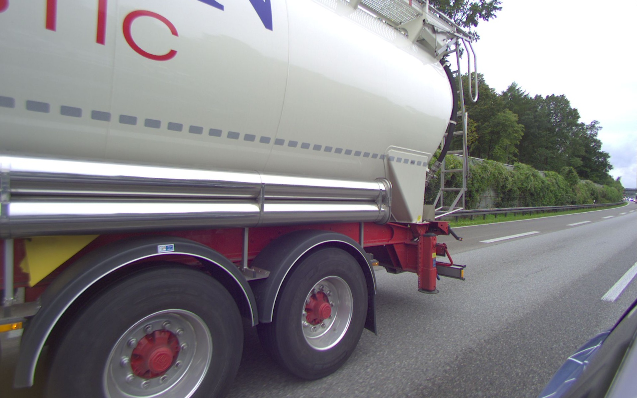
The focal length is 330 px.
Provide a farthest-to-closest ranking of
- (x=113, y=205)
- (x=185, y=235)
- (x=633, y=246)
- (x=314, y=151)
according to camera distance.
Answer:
(x=633, y=246), (x=185, y=235), (x=113, y=205), (x=314, y=151)

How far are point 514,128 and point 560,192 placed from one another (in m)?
16.0

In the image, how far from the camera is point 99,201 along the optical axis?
3.18 metres

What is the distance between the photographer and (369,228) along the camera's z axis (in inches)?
153

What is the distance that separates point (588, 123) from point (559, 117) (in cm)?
681

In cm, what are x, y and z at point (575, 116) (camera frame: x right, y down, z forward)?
(5541, -1608, 6991)

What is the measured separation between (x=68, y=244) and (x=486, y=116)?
60.1 metres

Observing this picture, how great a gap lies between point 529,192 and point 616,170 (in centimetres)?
7190

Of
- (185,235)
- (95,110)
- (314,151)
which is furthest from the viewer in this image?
(185,235)

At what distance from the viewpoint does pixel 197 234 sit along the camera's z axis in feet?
12.6

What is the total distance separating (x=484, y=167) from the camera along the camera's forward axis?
2431cm

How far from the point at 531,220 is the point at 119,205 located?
969 inches

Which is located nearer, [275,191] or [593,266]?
[275,191]

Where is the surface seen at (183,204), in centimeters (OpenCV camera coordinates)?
(-158, 11, 399)

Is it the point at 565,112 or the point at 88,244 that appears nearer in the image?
the point at 88,244

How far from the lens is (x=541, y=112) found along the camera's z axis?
6719 cm

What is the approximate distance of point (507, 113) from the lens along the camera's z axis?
163ft

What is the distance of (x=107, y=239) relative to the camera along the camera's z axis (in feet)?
6.94

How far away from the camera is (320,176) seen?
2968 millimetres

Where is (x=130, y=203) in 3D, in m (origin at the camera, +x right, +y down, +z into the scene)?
(-1.98, 0.09, 3.55)

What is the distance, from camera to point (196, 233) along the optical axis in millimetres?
3856

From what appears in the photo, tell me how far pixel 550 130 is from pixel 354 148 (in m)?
80.1

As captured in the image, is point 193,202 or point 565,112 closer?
point 193,202
